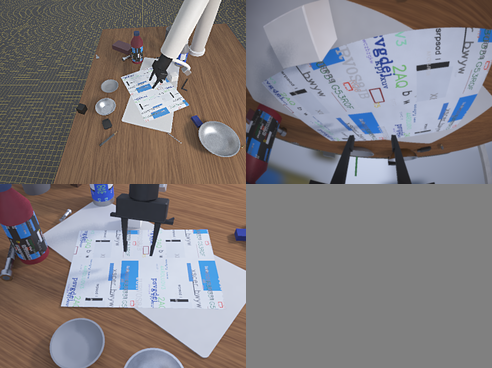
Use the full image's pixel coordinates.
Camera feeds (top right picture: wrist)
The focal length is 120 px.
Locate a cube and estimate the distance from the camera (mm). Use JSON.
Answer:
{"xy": [302, 34], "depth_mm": 47}

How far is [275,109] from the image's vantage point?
17.6 centimetres

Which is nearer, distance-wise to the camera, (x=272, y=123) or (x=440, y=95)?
(x=440, y=95)

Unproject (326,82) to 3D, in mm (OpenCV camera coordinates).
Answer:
(-44, -10, 116)

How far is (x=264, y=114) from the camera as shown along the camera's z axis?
0.16 m

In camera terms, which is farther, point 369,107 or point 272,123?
point 272,123

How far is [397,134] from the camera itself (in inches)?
8.38

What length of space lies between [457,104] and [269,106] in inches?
12.76

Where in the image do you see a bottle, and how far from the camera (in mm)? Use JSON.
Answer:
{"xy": [263, 141], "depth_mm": 143}

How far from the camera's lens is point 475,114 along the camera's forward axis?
0.512 ft

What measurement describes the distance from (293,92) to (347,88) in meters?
0.08

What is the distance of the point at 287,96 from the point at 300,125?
0.11 m

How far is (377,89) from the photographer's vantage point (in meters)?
0.12

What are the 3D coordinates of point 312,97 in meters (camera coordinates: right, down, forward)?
(-0.071, 0.007, 0.138)

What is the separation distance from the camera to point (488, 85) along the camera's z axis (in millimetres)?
104

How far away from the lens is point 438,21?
0.214 ft

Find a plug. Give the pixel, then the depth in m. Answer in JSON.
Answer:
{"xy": [424, 149], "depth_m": 0.300}

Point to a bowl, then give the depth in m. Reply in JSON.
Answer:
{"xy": [361, 153], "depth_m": 0.332}

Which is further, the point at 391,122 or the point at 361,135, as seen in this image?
the point at 361,135

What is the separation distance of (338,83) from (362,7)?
0.252ft

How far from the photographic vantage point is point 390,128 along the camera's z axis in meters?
0.19
